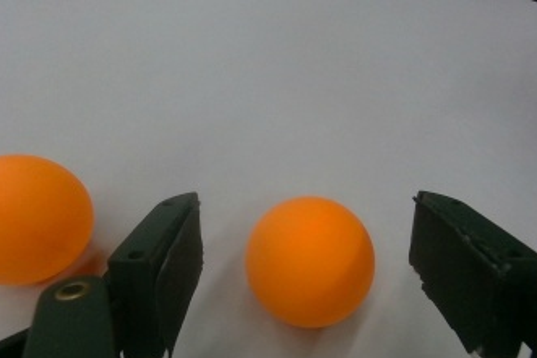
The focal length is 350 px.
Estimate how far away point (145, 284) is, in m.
0.065
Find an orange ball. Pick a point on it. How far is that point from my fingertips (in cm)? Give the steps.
Where the fingertips would meet: pixel (302, 217), depth ~ 11.4 cm
Orange ball: pixel (13, 208), depth ~ 9.5 cm
Ahead = object depth - fingertip depth = 9.5 - 11.4 = -1.9 cm
Right of the fingertips ~ -8.0 cm
Down from the fingertips ~ -0.4 cm
Straight-line distance = sqrt(ahead**2 + right**2 + down**2) = sqrt((-1.9)**2 + (-8.0)**2 + (-0.4)**2) = 8.2 cm
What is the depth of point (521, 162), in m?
0.186
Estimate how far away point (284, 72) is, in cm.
21.4
